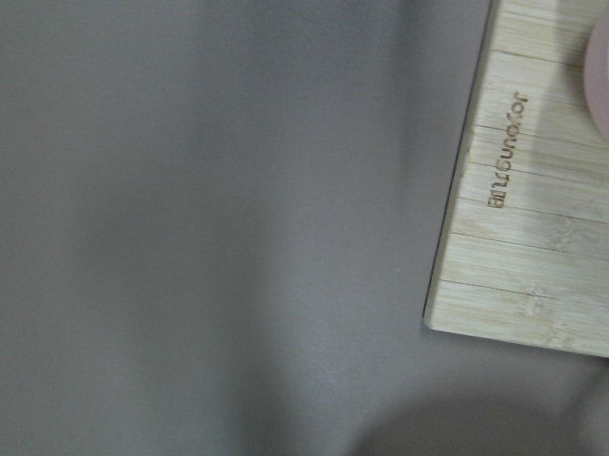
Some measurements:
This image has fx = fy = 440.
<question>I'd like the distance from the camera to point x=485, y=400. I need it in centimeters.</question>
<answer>Estimated at 30.8cm.</answer>
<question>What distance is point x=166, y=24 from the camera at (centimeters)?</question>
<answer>27.8cm from the camera.</answer>
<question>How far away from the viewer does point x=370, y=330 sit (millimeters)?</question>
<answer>Point x=370, y=330 sits about 302mm away.</answer>
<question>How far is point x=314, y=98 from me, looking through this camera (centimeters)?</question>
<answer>Maybe 28.4cm.</answer>
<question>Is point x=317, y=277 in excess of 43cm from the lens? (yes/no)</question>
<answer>No</answer>
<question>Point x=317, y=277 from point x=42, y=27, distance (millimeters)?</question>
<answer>It comes to 239mm.</answer>
